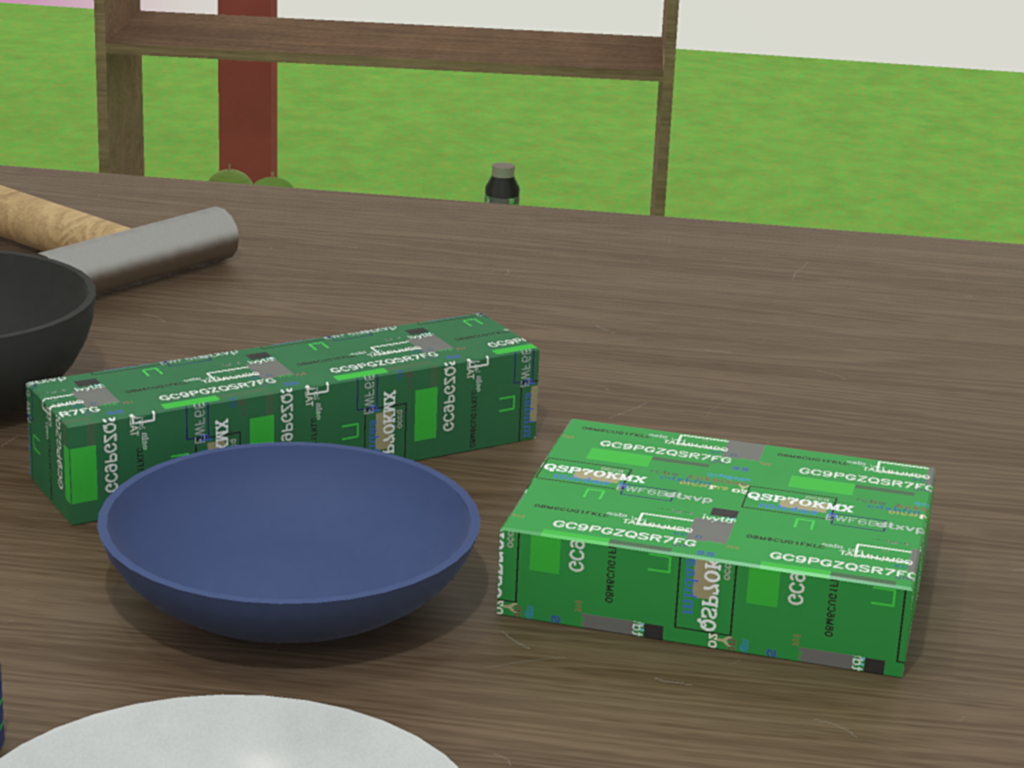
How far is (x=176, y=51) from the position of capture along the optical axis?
2.650 meters

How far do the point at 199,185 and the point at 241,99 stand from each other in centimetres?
214.7

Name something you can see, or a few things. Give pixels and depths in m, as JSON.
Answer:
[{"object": "bowl", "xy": [288, 538], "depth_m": 0.758}]

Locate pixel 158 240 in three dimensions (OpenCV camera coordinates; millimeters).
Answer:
(-169, -68, 1018)

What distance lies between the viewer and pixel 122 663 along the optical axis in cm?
68.1

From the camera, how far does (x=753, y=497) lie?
0.740m

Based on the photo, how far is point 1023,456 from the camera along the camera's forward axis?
869mm

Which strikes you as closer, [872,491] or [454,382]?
[872,491]

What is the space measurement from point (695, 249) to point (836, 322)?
121mm

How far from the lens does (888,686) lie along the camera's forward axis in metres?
0.687

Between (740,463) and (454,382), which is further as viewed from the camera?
(454,382)

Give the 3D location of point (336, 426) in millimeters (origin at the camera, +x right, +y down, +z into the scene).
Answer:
(-67, 16, 815)

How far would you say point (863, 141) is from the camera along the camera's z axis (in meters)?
4.408

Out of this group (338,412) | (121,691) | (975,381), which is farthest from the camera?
(975,381)

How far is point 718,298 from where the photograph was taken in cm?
104.0

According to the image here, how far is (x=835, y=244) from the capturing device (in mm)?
1130

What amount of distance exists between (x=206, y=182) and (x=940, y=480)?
510mm

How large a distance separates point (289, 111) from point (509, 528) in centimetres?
382.0
